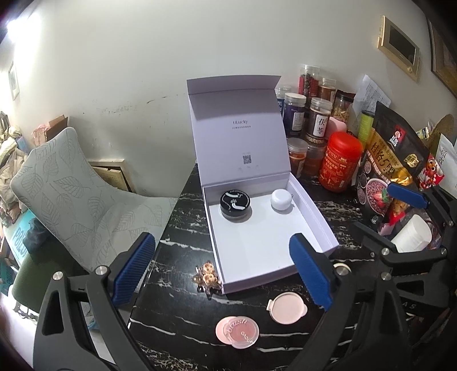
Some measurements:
Query: How wide is the small white round case, for grasping purposes?
A: 2.0 inches B: 6.6 inches C: 2.9 inches D: 4.4 inches
Result: A: 2.0 inches
Query: Which object has the greater depth, the open white gift box or the pink blush compact located at [237, 332]?
A: the pink blush compact B: the open white gift box
Result: B: the open white gift box
